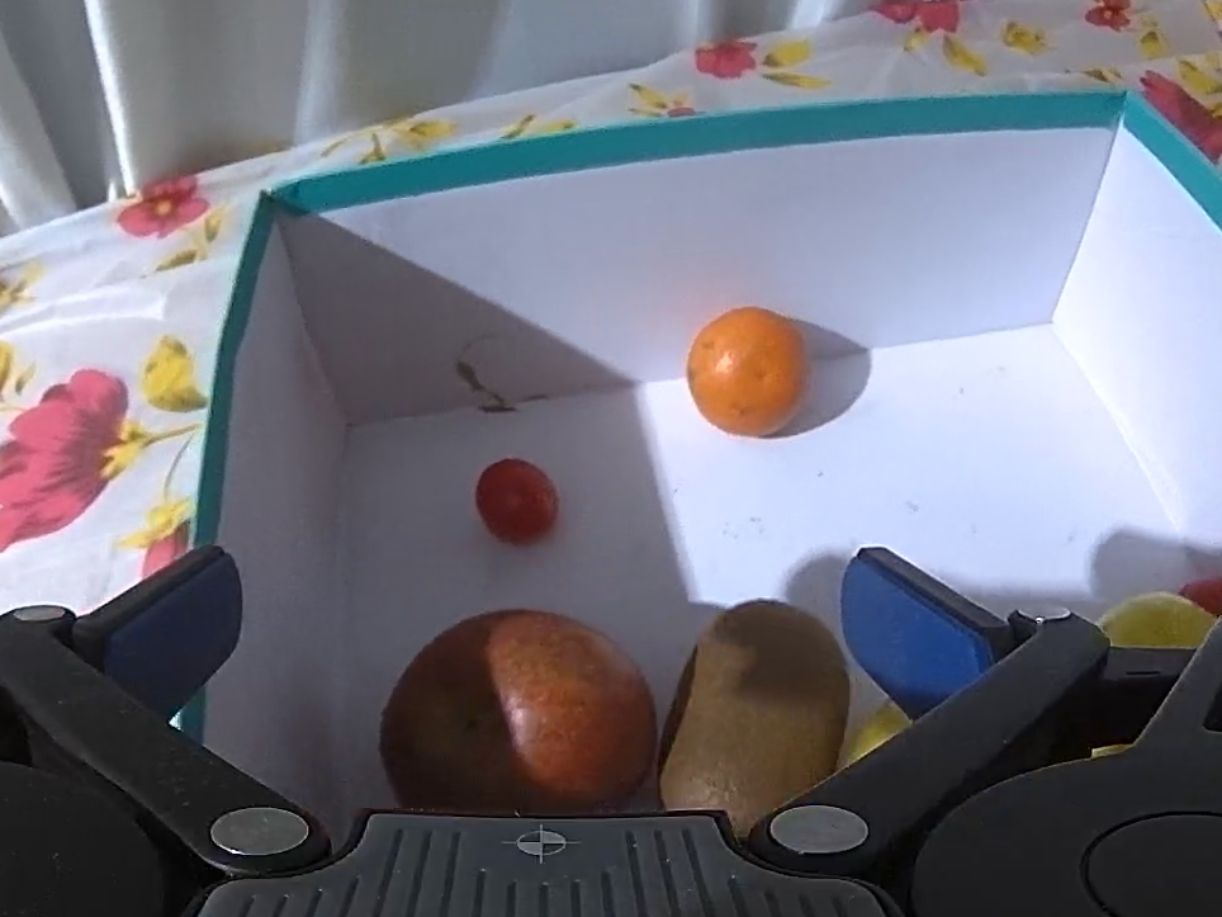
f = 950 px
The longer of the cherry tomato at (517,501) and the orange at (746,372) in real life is the orange.
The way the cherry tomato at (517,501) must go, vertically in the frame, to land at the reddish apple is down.
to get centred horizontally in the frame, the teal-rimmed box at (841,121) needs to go left.
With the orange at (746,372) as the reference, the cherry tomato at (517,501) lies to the left in the picture.
